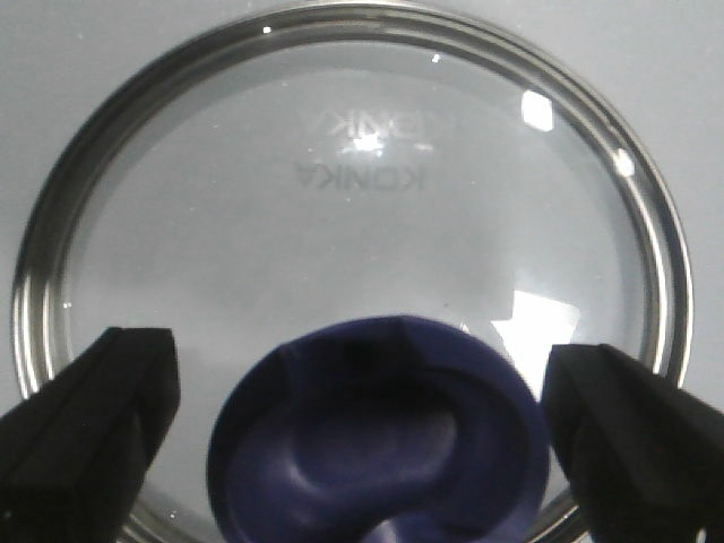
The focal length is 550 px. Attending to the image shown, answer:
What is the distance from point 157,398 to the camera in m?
0.092

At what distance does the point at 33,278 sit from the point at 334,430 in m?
0.092

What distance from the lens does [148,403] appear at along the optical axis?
89 millimetres

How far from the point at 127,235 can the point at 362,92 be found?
0.072 m

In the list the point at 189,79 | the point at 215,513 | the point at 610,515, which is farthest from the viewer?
the point at 189,79

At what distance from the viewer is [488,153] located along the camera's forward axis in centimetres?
14.7

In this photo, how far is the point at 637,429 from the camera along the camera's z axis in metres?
0.081

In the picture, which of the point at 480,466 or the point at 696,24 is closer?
the point at 480,466

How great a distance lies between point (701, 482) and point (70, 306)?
146 mm

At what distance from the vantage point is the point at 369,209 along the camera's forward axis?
14.9 cm

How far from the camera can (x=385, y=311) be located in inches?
6.14

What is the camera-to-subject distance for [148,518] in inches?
6.35

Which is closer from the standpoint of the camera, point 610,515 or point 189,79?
point 610,515

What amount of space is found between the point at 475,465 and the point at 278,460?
1.48 inches

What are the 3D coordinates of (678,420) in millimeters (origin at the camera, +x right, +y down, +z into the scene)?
(44, 24, 77)

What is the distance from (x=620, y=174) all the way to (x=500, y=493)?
3.45 inches

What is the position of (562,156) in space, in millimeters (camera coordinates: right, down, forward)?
(53, -24, 149)

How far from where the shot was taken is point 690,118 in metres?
0.149

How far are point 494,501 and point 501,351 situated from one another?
2.41 inches

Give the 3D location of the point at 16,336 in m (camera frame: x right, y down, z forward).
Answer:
(-0.091, 0.024, 0.148)

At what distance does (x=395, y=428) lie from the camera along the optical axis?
0.108 m

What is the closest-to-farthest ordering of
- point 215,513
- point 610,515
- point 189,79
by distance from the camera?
point 610,515 < point 215,513 < point 189,79
